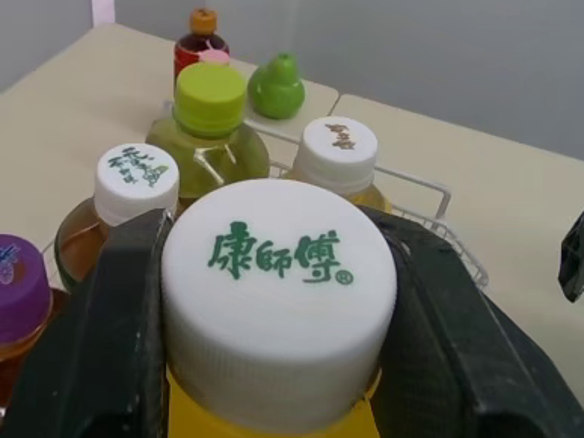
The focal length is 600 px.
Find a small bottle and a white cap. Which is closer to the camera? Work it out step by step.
Small bottle: pixel (136, 175), depth ≈ 22.7 cm
White cap: pixel (281, 274), depth ≈ 7.5 cm
Depths: 7.5 < 22.7
Closer: white cap
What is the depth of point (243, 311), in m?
0.071
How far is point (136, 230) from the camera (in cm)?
8.4
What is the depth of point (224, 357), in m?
0.070
